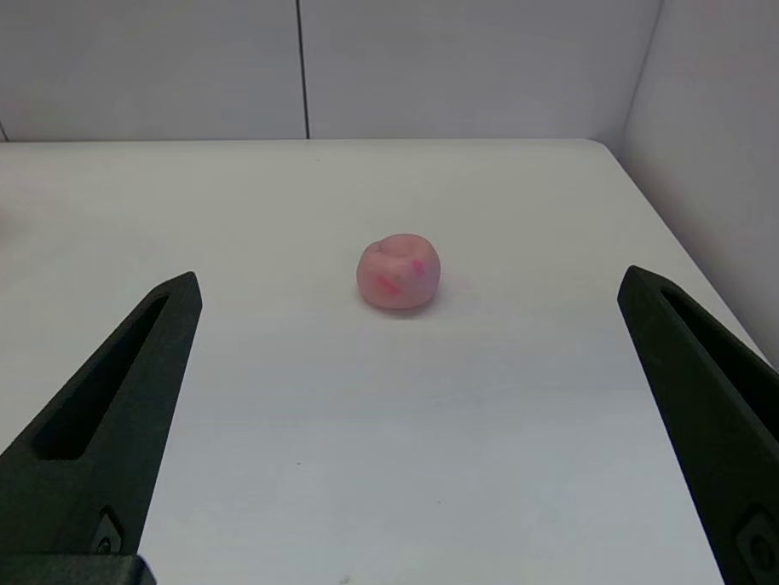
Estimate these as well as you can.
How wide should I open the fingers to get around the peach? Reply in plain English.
A grasp on the peach requires a jaw opening of about 61 mm.
